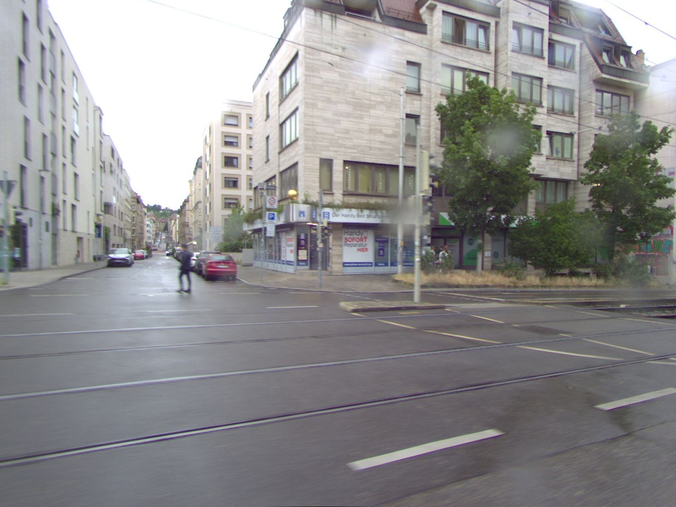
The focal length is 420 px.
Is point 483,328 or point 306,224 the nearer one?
point 483,328

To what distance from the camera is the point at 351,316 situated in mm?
10028

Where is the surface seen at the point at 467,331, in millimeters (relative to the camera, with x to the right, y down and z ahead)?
(2658, 1527, 8605)

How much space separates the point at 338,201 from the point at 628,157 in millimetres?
17139

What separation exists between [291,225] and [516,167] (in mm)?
12774

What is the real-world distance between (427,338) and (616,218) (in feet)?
80.4

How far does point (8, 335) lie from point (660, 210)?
104 ft

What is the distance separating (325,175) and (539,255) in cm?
1302

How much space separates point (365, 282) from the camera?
21.6 meters

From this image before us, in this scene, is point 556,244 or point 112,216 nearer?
point 556,244

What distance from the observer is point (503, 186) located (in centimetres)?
2130

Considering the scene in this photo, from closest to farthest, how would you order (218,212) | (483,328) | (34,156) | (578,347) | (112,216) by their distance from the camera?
(578,347) → (483,328) → (34,156) → (218,212) → (112,216)

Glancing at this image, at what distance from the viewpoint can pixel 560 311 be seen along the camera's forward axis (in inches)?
481

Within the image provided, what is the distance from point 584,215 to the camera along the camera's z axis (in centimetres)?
2777

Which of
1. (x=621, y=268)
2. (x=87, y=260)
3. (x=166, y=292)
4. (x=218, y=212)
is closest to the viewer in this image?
(x=166, y=292)

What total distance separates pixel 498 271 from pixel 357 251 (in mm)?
8184

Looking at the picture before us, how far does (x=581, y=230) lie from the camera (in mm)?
24650

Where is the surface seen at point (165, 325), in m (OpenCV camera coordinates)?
(-3.37, 1.35, 8.00)

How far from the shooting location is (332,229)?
80.3 feet

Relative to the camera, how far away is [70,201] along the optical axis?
35615 mm

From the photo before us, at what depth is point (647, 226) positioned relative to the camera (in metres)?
26.0

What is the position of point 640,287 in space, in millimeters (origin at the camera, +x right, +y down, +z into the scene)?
(18991, 2030, 26794)

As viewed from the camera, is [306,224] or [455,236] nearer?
[306,224]
